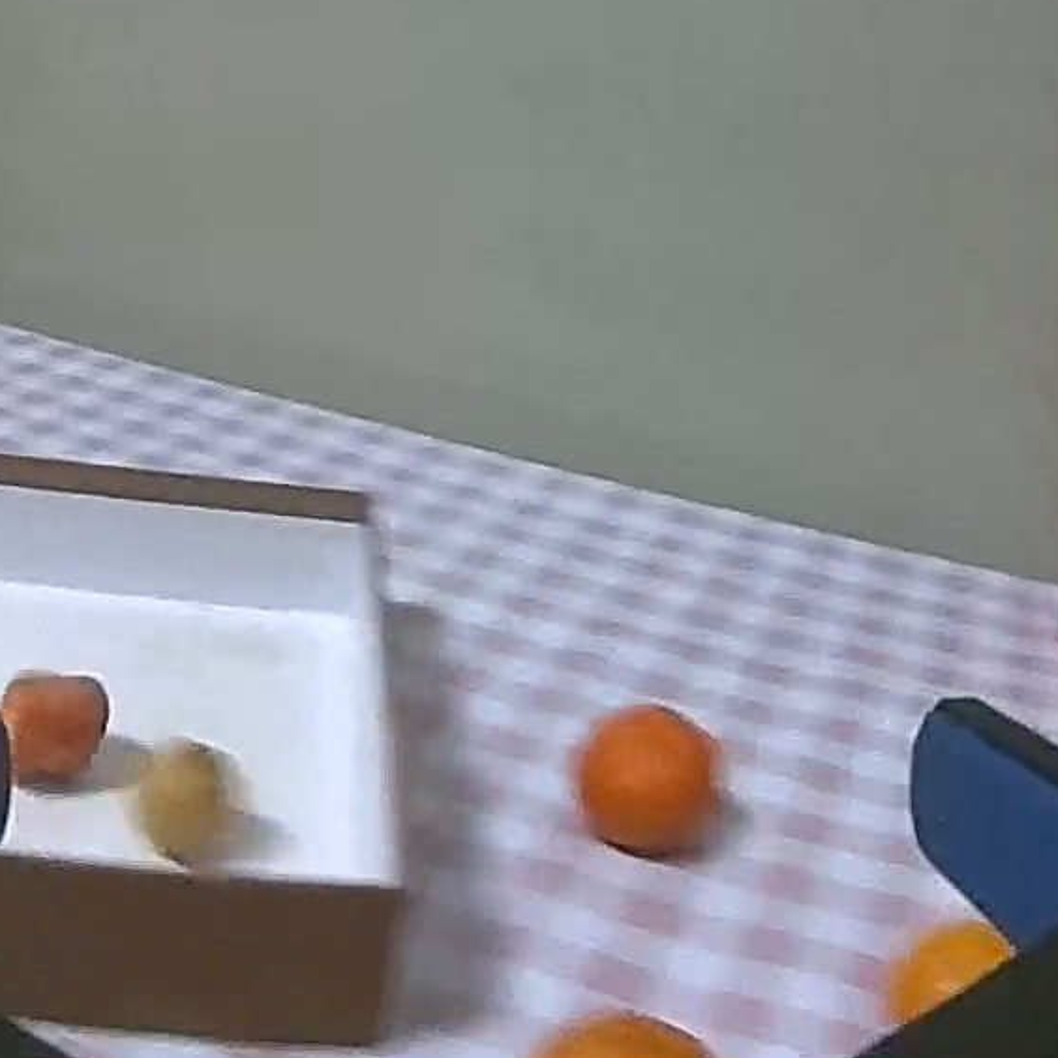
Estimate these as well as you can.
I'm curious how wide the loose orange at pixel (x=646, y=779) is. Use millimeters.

I'd estimate 40 millimeters.

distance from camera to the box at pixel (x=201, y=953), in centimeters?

About 26.0 centimeters.

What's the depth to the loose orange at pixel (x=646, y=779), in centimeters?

Maybe 34.8 centimeters.

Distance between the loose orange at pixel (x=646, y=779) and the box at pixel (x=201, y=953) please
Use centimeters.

13.3 centimeters

